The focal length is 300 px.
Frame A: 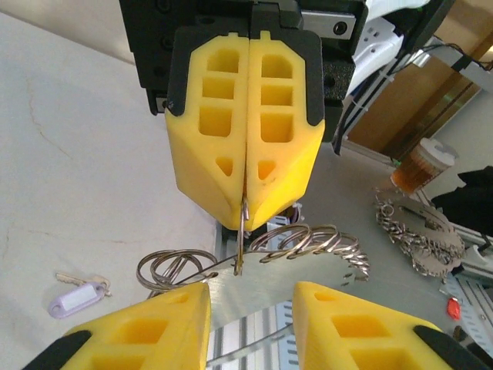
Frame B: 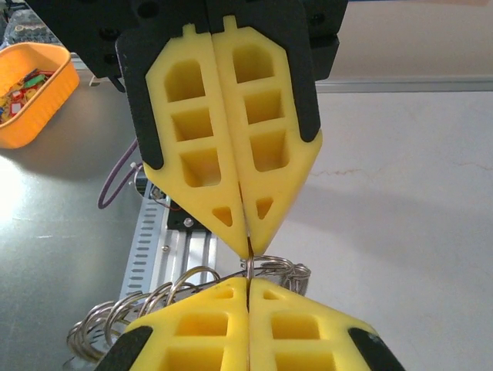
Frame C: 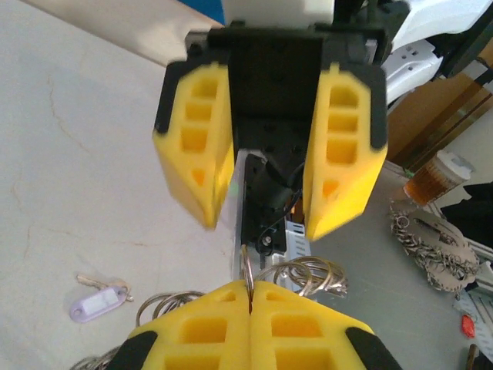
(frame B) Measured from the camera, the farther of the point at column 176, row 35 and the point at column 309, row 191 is the point at column 309, row 191.
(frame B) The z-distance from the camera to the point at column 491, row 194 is 47.6cm.
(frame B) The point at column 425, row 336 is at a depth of 37.1cm.
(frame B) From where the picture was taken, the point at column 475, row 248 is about 42.9cm away.
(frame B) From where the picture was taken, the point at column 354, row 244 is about 44.0cm away.
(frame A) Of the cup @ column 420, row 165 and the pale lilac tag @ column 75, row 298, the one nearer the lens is the pale lilac tag.
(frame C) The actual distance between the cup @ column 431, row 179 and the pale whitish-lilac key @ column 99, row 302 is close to 72.6cm.
